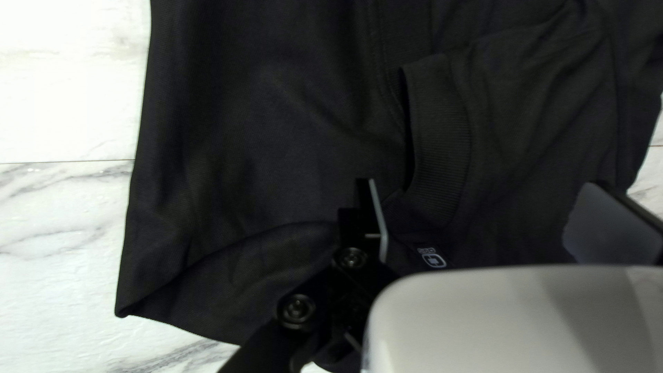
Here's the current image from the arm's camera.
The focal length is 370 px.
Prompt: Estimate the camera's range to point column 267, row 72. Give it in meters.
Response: 0.176 m

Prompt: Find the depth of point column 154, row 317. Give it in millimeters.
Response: 200 mm

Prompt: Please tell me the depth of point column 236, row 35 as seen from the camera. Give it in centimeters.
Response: 16.6 cm

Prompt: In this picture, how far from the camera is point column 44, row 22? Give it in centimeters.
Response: 15.5 cm

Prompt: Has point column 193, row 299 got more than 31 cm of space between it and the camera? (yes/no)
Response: no

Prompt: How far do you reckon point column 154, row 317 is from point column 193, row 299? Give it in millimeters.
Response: 22 mm

